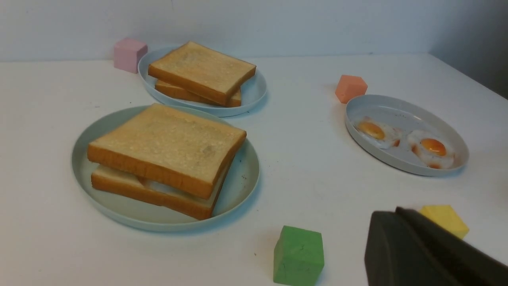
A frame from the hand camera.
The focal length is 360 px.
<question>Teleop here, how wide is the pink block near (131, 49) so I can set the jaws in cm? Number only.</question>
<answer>3.9</answer>
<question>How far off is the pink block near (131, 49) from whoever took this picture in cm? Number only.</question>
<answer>50.7</answer>
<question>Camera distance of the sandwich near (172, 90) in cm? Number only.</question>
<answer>48.3</answer>
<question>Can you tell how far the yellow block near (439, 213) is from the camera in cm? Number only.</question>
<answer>37.5</answer>
